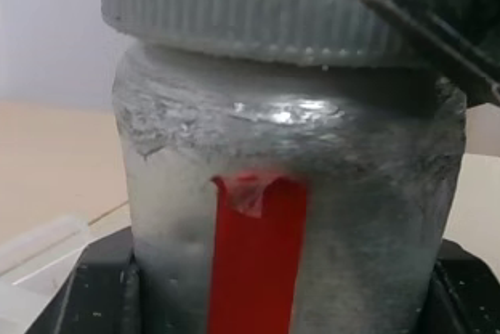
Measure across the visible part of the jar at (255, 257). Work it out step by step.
Actual size ≈ 3.4 cm
Opposite edges: (140, 264), (436, 247)
Size in pixels = √((436 - 140)² + (264 - 247)²) = 296 px
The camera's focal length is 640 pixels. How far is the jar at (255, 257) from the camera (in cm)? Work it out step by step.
Distance = focal length × actual size / size in pixels = 640 × 3.4 / 296 = 7.4 cm
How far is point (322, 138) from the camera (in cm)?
6.0
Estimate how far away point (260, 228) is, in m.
0.064
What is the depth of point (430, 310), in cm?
7.6
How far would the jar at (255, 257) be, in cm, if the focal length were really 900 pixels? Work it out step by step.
Distance = focal length × actual size / size in pixels = 900 × 3.4 / 296 = 10.3 cm
